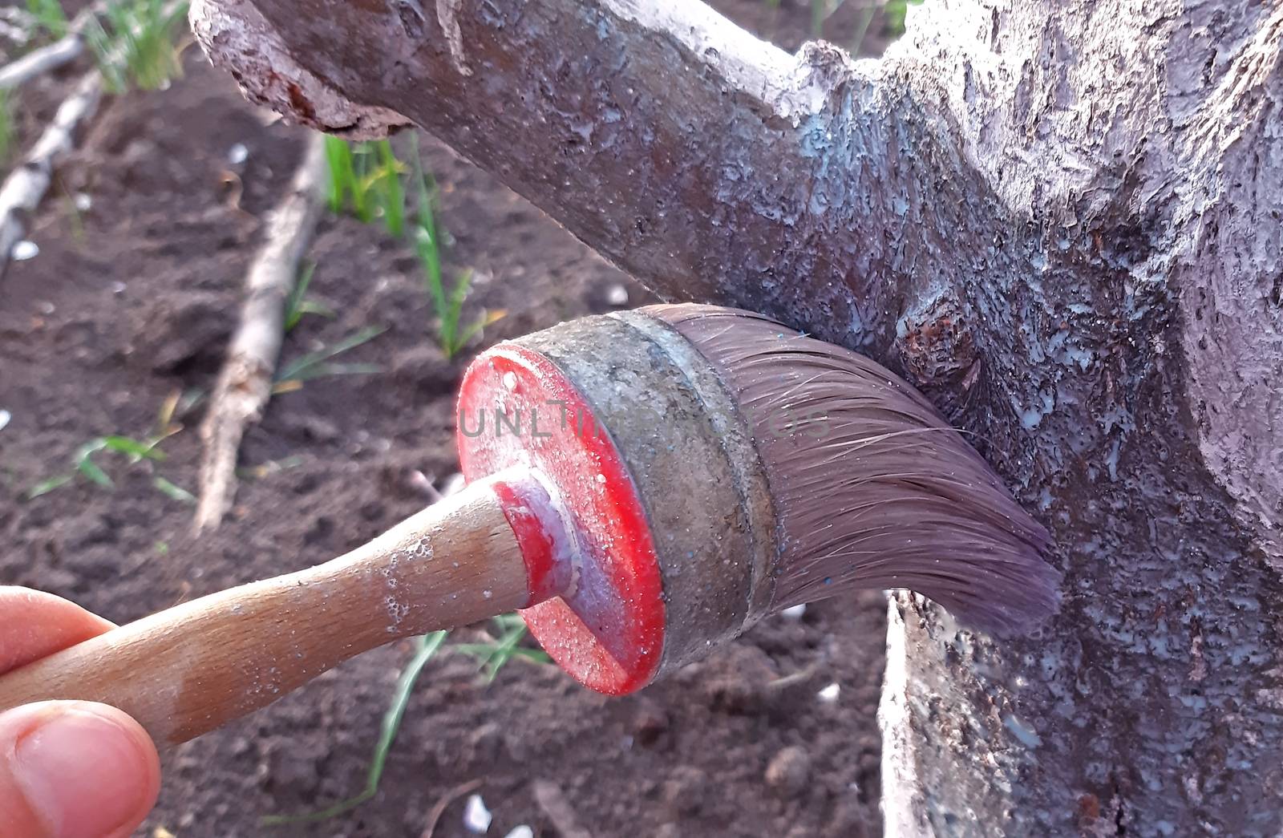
[request] What's the distance from my viewpoint to the brush bristle located at column 872, row 479 in inches? Tell me briefly.
[reply] It's roughly 8.2 inches from the lens.
[request] From the image, estimate how long the red painted ferrule located at column 590, row 513 really is. Use inches. Tell me briefly.
[reply] Looks like 2.1 inches.
[request] What depth would a depth sensor at the camera report for the red painted ferrule located at column 590, row 513 in inches? Tell me briefly.
[reply] The red painted ferrule located at column 590, row 513 sits about 7.9 inches away.
